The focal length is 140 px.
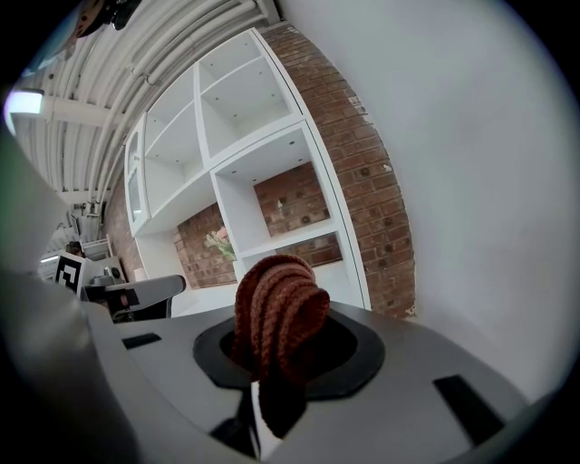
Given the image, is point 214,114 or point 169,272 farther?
point 169,272

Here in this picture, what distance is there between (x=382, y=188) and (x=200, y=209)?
89.3 cm

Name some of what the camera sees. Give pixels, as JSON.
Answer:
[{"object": "rust-red knitted cloth", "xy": [277, 325]}]

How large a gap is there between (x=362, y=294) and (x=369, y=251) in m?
0.332

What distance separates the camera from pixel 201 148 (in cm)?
33.2

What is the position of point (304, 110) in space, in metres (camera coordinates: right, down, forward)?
(0.031, -0.282, 0.260)

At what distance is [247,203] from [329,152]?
412mm

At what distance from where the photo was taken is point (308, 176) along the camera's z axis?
1.898 ft

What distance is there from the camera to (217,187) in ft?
1.112

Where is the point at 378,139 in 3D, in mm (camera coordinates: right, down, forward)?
(386, -407, 483)

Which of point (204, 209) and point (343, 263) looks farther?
point (204, 209)

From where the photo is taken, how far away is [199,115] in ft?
1.049

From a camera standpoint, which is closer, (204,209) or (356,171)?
(356,171)

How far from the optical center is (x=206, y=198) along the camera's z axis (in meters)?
0.535

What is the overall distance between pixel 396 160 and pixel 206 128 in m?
0.710

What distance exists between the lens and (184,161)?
0.628m

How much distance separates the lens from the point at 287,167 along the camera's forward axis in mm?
481

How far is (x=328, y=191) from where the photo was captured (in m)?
0.281
